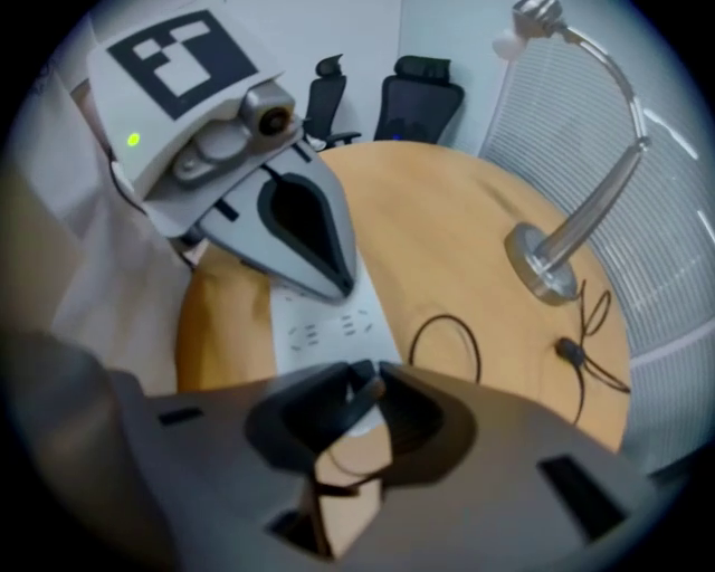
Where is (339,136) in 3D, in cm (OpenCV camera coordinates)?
(-13.4, -87.7, 82.3)

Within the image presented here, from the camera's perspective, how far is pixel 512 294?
7.09 inches

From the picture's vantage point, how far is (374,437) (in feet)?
0.363

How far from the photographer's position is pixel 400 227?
0.752ft

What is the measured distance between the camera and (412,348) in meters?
0.131

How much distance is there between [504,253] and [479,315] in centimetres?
13.5

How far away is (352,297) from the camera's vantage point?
141 millimetres

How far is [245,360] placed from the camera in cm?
13.9

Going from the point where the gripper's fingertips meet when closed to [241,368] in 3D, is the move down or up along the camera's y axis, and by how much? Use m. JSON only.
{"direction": "down", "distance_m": 0.032}

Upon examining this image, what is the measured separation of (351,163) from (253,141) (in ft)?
1.100

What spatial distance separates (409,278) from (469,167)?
18.78 inches

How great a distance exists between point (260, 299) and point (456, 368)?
0.216 meters

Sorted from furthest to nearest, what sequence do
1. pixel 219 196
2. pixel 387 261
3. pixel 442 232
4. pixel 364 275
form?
pixel 442 232 > pixel 387 261 > pixel 364 275 > pixel 219 196

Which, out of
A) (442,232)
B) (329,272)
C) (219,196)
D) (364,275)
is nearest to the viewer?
(219,196)

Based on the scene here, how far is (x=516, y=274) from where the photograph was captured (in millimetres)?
197

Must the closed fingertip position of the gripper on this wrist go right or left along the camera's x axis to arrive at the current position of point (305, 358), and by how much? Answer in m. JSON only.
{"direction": "left", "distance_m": 0.036}

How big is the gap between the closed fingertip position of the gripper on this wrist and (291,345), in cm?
5.2

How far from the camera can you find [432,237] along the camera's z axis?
222mm

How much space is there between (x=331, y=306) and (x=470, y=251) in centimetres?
20.7

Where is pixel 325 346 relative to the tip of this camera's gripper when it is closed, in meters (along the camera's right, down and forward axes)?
(-0.020, -0.003, 0.016)

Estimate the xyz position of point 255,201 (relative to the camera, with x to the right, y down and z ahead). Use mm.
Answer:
(-59, -45, 79)

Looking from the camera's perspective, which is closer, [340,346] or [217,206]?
[217,206]

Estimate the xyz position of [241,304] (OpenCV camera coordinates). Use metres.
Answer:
(-0.137, 0.026, 0.167)

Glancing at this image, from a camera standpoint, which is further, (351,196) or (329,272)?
(351,196)

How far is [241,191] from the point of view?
74mm

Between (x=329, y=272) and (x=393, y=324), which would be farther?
(x=393, y=324)

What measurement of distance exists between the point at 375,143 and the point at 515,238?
47.1 cm
